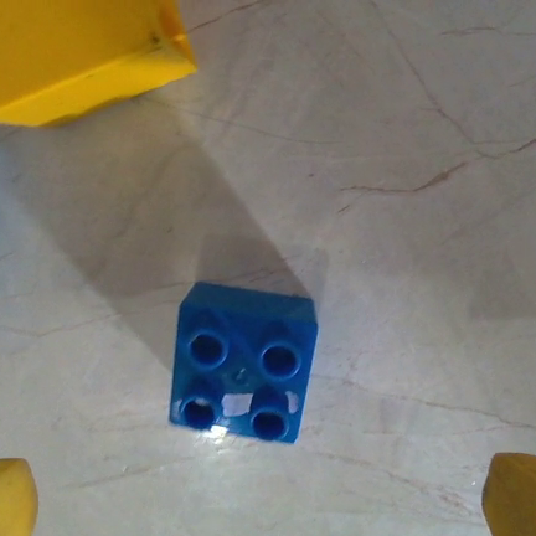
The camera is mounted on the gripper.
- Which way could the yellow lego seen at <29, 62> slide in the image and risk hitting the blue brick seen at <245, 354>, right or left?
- Right.
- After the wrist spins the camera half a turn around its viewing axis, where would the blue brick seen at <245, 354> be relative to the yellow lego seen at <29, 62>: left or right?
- Left.
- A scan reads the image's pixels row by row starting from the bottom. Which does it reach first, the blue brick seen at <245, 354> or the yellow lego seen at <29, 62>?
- The blue brick.
